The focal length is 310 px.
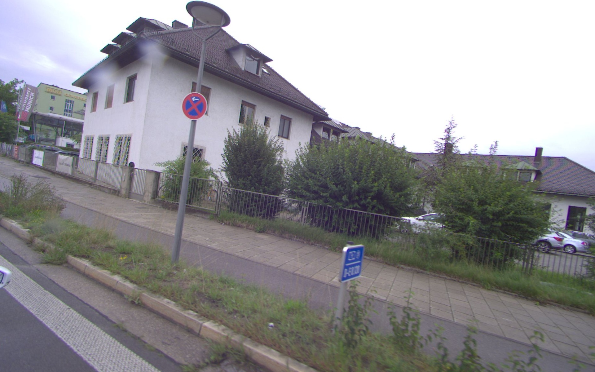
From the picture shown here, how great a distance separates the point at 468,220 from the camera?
8411 mm

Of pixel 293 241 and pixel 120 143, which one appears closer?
pixel 293 241

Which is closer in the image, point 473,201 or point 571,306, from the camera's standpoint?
point 571,306

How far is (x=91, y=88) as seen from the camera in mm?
23043

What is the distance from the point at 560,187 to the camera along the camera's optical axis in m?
29.6

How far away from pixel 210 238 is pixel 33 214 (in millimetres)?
3723

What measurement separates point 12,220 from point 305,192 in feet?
21.8

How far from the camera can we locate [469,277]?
733 centimetres

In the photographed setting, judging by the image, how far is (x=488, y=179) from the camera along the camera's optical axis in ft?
29.3

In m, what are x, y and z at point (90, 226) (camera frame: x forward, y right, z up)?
(6.45, -4.39, -0.66)

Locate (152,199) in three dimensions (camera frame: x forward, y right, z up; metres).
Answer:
(11.08, -5.29, -0.17)

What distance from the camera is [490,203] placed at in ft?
27.8

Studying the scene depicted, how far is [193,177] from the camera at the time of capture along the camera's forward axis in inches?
407

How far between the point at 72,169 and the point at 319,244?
14.7 meters

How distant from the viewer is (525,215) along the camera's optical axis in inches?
324

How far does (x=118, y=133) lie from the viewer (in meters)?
16.9

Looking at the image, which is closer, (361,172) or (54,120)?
(361,172)

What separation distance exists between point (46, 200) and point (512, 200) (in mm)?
12210

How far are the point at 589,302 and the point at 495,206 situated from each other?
8.81 feet

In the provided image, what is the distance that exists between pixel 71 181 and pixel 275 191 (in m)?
11.5

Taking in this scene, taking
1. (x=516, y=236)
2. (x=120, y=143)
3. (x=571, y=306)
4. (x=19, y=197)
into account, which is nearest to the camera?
(x=571, y=306)

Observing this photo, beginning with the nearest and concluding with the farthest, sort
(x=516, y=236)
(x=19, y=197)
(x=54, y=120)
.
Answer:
(x=19, y=197), (x=516, y=236), (x=54, y=120)

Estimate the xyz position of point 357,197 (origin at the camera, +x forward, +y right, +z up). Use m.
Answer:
(8.83, 1.68, -0.07)
